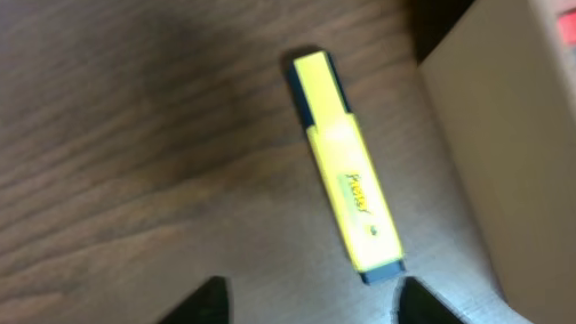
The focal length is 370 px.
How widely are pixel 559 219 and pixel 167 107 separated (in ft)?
0.594

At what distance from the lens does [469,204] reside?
187 millimetres

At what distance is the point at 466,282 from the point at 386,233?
5.3 centimetres

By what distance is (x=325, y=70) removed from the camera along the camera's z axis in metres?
0.180

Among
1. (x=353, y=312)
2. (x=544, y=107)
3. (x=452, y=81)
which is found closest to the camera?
(x=544, y=107)

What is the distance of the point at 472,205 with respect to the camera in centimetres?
18.6

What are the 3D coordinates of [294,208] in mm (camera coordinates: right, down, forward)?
(4, 24, 193)

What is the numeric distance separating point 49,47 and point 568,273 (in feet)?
0.856

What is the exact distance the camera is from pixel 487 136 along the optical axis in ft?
0.479

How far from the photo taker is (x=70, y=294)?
0.198 meters

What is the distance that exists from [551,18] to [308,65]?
106 mm

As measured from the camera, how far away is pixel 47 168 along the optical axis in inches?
7.99

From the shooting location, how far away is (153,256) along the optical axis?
0.196 m

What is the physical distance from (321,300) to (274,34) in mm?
142

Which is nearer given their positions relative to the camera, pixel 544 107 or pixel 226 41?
pixel 544 107

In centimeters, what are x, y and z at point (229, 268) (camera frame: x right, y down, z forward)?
(-3.0, 5.5, 19.3)

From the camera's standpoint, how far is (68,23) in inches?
8.16

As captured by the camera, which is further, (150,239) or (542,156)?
(150,239)

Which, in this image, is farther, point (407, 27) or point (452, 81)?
point (407, 27)

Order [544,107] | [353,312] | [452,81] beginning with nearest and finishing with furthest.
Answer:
[544,107]
[452,81]
[353,312]

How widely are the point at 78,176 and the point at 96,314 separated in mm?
73

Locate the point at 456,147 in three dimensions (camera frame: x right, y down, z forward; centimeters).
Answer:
(8.5, -0.7, 18.2)

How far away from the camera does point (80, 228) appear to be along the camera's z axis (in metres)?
0.200
